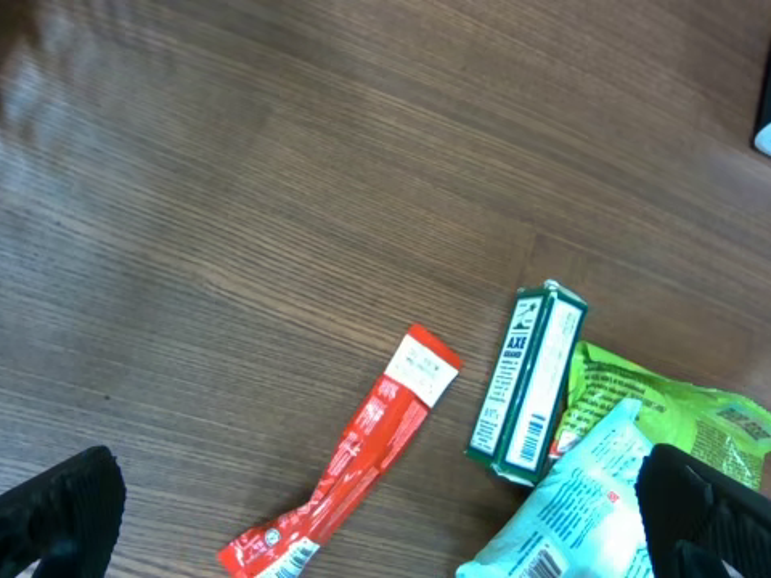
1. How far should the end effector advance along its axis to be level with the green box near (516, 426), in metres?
Approx. 0.124m
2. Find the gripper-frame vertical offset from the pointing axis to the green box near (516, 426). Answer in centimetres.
Down 9.6cm
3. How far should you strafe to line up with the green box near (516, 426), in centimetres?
Right 6.4cm
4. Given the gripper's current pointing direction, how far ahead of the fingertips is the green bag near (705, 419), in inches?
Approx. 5.8in
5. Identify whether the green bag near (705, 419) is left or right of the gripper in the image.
Right
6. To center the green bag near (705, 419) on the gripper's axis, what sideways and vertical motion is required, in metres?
Right 0.173m, down 0.112m
